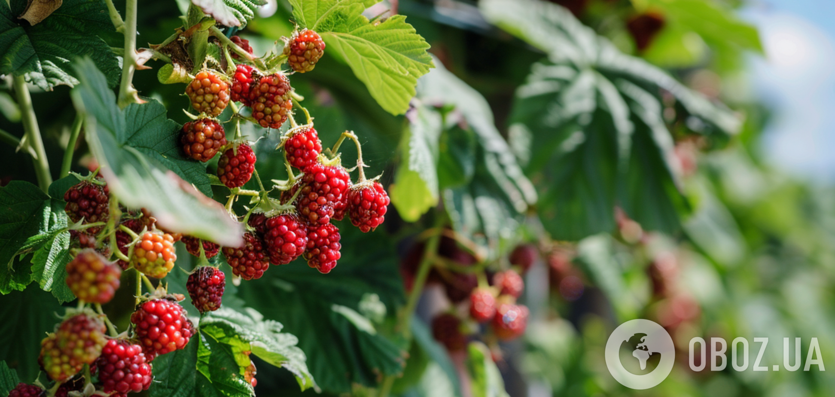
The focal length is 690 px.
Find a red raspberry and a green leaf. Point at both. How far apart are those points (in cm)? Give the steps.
Red raspberry: at (161, 327), depth ≈ 22.2 cm
Green leaf: at (149, 161), depth ≈ 20.9 cm
Offset across the image ≈ 5.2 cm
Depth offset = 22.2 - 20.9 = 1.3 cm
Straight-line distance = √(offset across the image² + depth offset²) = √(5.2² + 1.3²) = 5.4 cm
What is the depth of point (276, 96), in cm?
23.5
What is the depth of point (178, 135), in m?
0.238
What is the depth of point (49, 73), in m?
0.248
